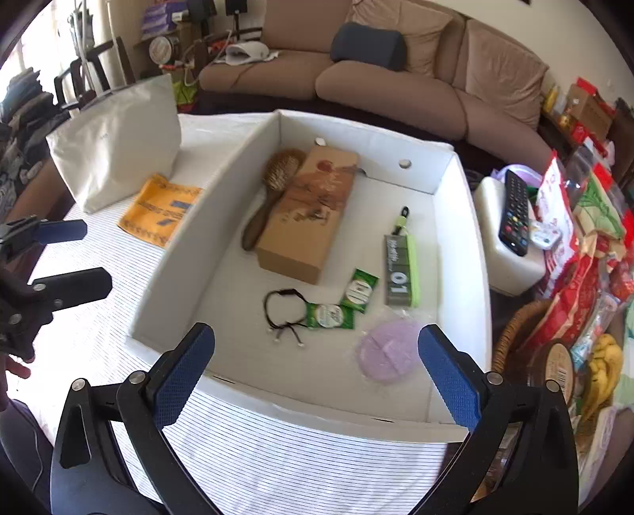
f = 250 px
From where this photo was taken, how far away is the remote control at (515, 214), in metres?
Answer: 0.25
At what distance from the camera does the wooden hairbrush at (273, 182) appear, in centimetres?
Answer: 38
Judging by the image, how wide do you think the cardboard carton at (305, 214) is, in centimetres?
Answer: 8
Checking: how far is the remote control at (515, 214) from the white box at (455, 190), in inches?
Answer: 4
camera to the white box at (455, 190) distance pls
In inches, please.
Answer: 13
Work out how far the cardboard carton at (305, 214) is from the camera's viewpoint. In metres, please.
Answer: 0.31
